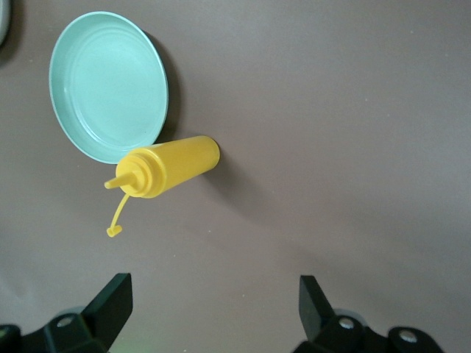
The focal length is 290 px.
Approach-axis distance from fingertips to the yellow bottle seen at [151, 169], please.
Along the tool axis, the yellow bottle seen at [151, 169] sits beyond the tool tip by 8.6 cm.
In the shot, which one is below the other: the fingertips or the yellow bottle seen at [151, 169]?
In the shot, the fingertips are below the yellow bottle seen at [151, 169].
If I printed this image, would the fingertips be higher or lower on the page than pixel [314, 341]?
The fingertips are higher in the image.
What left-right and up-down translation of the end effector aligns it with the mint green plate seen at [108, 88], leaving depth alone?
To face the mint green plate seen at [108, 88] head-on, the hand should translate 17.1 cm left and 15.8 cm up.
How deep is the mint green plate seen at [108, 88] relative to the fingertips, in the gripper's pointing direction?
Along the tool axis, the mint green plate seen at [108, 88] sits beyond the tool tip by 26.4 cm.
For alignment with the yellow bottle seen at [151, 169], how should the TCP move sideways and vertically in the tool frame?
To center the yellow bottle seen at [151, 169] on the tool axis, the gripper moves 6.2 cm left and 5.7 cm up.
